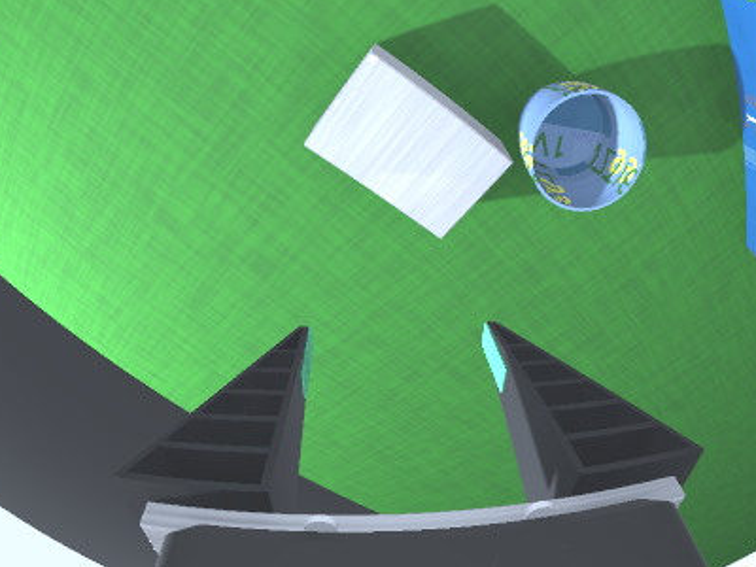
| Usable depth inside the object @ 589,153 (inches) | 1.4 inches |
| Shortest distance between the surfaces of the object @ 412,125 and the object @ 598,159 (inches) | 0.2 inches |
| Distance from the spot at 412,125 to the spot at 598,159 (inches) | 3.7 inches |
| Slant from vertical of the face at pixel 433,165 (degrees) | 90 deg |
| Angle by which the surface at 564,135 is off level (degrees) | 0 deg |
